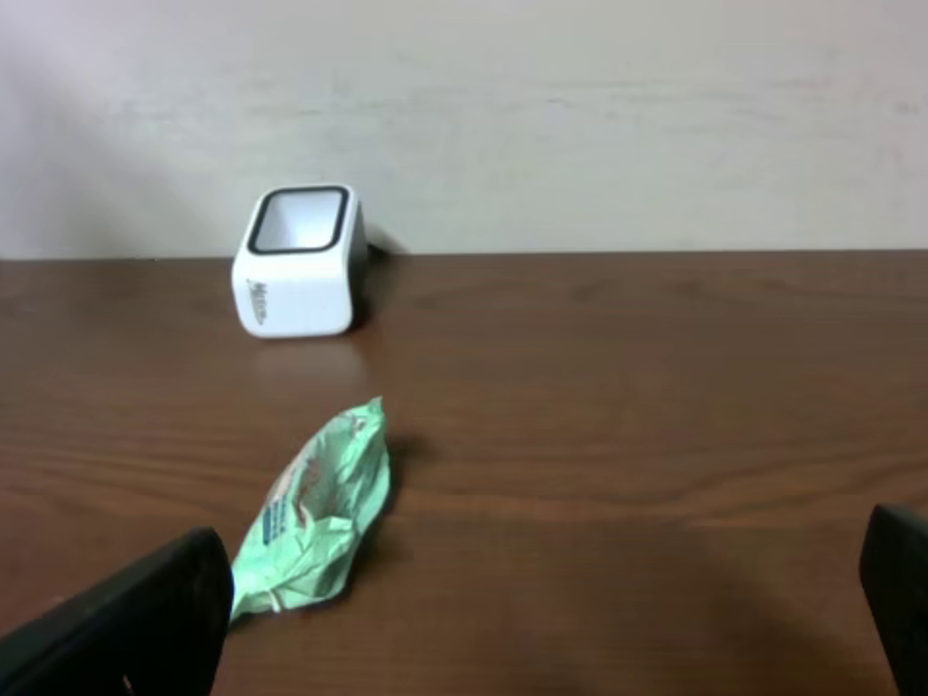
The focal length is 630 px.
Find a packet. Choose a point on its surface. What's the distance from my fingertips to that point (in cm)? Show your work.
Where the fingertips would meet: pixel (530, 575), depth ~ 9.5 cm
Packet: pixel (329, 492), depth ~ 29.0 cm
Ahead = object depth - fingertip depth = 29.0 - 9.5 = 19.5 cm
Right of the fingertips ~ -9.3 cm
Down from the fingertips ~ 3.3 cm
Total distance = sqrt(ahead**2 + right**2 + down**2) = sqrt(19.5**2 + (-9.3)**2 + 3.3**2) = 21.9 cm
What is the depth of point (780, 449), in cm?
35.6
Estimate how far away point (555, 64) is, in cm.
52.0
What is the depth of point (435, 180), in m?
0.580
